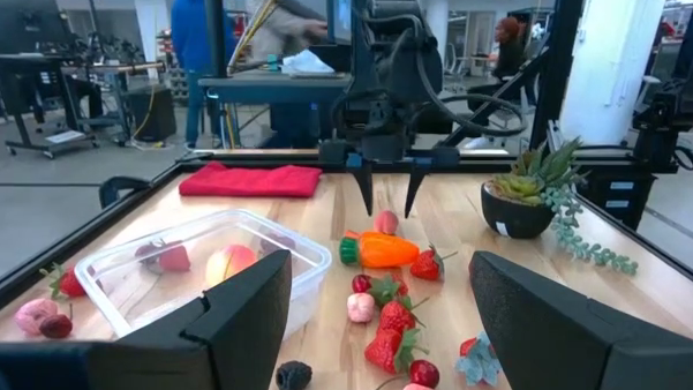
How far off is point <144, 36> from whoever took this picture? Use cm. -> 433.7
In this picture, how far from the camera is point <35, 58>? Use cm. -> 359.3
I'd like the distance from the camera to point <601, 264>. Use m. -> 0.440
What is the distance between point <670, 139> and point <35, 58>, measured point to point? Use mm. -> 4781
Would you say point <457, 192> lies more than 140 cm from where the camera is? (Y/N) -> N.
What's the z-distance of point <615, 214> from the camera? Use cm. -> 79.5
